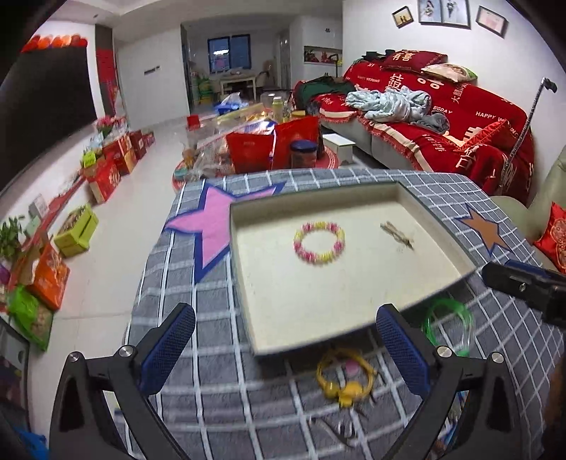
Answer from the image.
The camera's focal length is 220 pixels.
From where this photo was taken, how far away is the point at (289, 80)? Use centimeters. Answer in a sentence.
The point at (289, 80) has a depth from the camera of 419.8 cm.
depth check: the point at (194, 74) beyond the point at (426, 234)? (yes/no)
Yes
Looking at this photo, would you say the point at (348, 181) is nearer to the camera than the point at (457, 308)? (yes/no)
No
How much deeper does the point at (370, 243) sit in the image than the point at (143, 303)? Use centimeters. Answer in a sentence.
The point at (370, 243) sits deeper in the scene than the point at (143, 303), by 5.9 cm.
